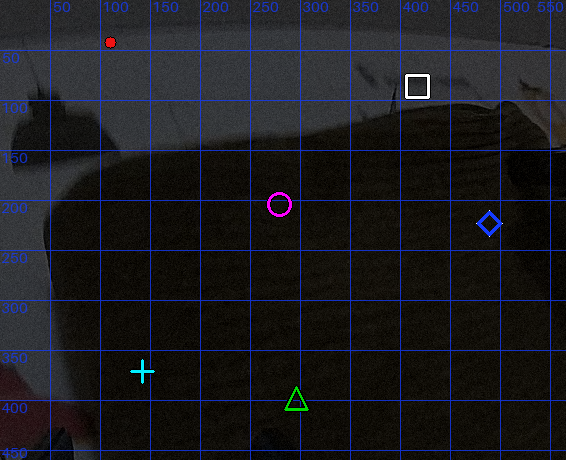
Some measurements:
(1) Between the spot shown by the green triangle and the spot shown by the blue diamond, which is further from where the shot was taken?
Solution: The spot shown by the blue diamond
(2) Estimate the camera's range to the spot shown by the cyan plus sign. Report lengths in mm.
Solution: About 162 mm
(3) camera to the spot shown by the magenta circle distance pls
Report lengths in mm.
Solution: About 206 mm
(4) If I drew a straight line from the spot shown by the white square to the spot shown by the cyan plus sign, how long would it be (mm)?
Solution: About 357 mm
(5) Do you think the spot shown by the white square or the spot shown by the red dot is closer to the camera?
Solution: The spot shown by the red dot
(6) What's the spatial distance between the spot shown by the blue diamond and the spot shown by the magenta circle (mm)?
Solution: About 109 mm
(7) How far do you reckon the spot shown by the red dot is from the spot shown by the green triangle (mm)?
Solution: About 275 mm
